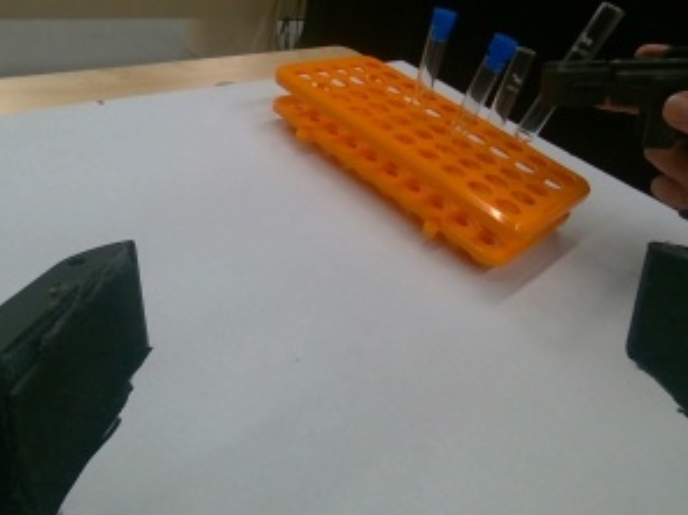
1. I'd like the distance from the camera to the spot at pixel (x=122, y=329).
0.080 m
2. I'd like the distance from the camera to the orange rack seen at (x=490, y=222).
0.322 m
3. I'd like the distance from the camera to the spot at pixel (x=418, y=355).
0.280 m
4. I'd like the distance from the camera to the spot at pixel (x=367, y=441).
0.232 m
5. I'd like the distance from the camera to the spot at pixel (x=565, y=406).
0.278 m
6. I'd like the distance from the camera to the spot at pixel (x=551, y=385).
0.287 m
